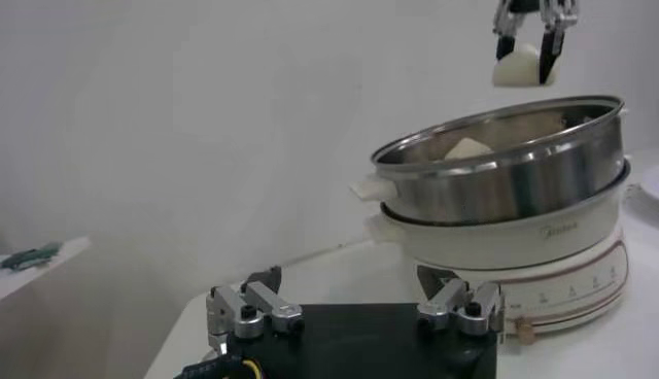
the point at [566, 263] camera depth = 34.3 cm.
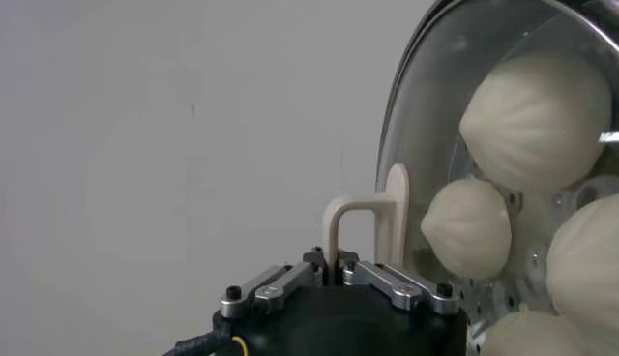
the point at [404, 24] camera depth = 46.8 cm.
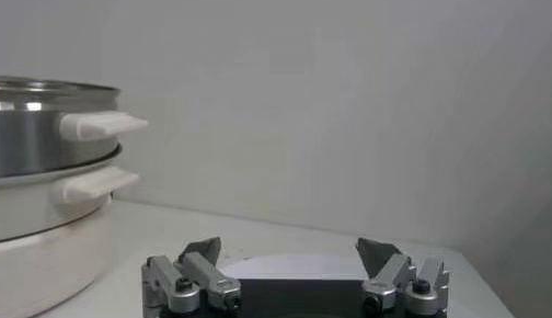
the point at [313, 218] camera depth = 63.9 cm.
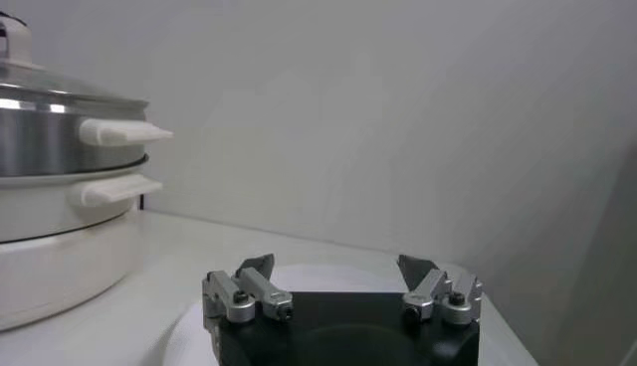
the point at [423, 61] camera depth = 55.2 cm.
